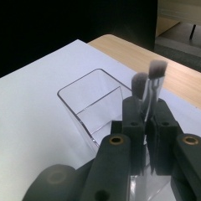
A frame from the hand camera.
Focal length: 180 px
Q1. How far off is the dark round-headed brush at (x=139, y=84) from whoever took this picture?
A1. ~0.159 metres

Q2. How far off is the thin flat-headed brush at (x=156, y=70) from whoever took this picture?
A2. ~0.071 metres

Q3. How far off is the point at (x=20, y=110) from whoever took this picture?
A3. ~0.368 metres

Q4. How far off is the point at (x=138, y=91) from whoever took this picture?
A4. ~0.162 metres

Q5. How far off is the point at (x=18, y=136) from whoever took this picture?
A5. ~0.322 metres

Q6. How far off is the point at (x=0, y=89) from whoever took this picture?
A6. ~0.441 metres

